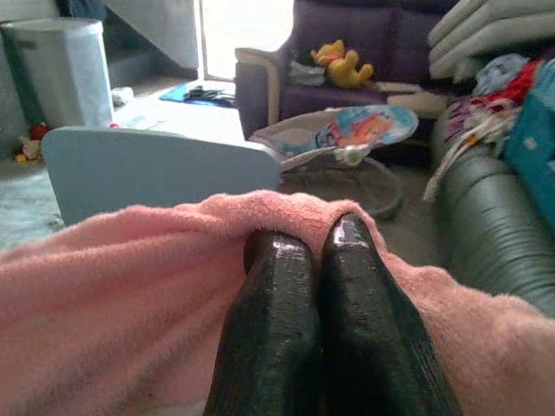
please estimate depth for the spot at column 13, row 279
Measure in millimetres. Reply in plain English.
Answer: Looking through the camera, the spot at column 13, row 279 is about 96mm away.
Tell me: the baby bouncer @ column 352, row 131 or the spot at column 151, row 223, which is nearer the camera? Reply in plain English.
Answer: In this photo, of the baby bouncer @ column 352, row 131 and the spot at column 151, row 223, the one closer to the camera is the spot at column 151, row 223.
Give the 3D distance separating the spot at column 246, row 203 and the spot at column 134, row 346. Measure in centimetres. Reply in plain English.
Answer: The distance of the spot at column 246, row 203 from the spot at column 134, row 346 is about 4.7cm.
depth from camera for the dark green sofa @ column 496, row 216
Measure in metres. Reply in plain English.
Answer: The range from the camera to the dark green sofa @ column 496, row 216 is 0.831m.
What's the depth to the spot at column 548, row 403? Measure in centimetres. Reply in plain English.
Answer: From the viewpoint of this photo, the spot at column 548, row 403 is 7.2cm away.
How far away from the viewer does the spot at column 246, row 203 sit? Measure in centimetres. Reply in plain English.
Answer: The spot at column 246, row 203 appears at a camera distance of 9.4cm.
